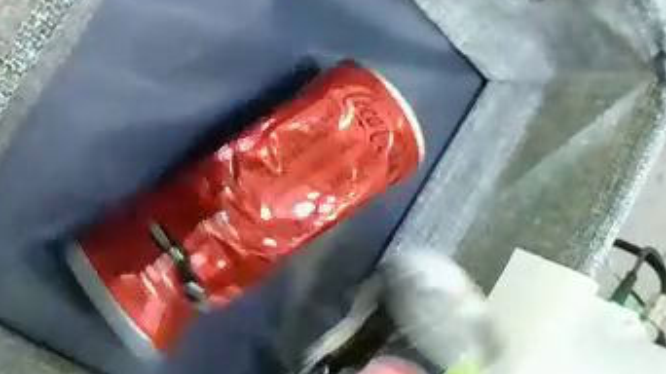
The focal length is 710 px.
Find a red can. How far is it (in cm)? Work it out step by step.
Pixel: (203, 236)
Edges: (99, 310), (398, 95)
Apparent span = √((398 - 99)² + (310 - 95)²) = 368 px
Real span ≈ 12.9 cm
Distance from the camera = focal length · real span / apparent span = 710 · 12.9 / 368 = 24.9 cm
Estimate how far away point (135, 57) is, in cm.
24.3
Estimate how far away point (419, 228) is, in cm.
32.3
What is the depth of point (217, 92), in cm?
26.2
